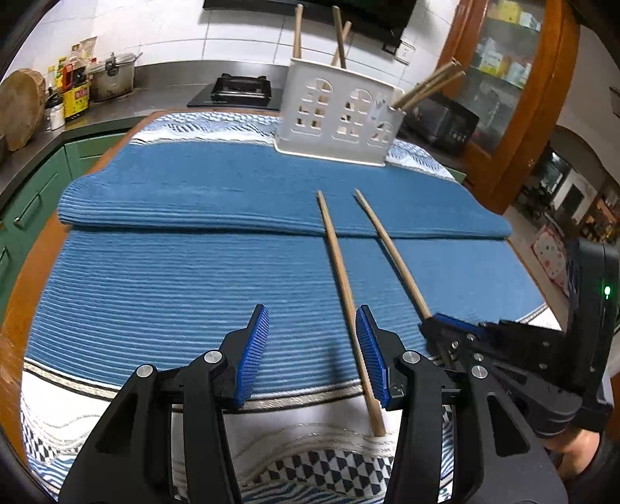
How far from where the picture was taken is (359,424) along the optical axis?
119 mm

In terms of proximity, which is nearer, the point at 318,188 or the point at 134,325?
the point at 134,325

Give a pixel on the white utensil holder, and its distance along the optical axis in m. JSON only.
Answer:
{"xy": [336, 112], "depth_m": 0.293}

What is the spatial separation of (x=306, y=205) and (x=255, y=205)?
5.3 cm

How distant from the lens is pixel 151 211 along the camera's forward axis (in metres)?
0.176

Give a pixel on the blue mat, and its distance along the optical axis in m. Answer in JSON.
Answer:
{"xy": [173, 278], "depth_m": 0.158}

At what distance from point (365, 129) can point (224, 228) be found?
0.259m

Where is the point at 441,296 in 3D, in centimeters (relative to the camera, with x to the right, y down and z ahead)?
(13.1, 4.6, 21.5)

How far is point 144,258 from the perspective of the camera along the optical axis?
16.1 cm

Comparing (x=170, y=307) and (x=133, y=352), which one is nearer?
(x=133, y=352)

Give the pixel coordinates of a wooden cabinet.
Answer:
(516, 89)

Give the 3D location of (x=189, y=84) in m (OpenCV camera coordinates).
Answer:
(-0.545, -0.735, 0.762)

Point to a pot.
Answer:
(112,76)

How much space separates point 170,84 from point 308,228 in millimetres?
1080

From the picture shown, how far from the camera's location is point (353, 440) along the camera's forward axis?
111 mm

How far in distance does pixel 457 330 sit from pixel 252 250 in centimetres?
18.0

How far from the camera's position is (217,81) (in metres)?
0.598

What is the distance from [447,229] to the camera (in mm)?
288

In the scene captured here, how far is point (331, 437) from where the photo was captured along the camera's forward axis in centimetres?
11.1

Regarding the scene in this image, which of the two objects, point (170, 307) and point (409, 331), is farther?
point (409, 331)

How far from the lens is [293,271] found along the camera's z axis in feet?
0.636
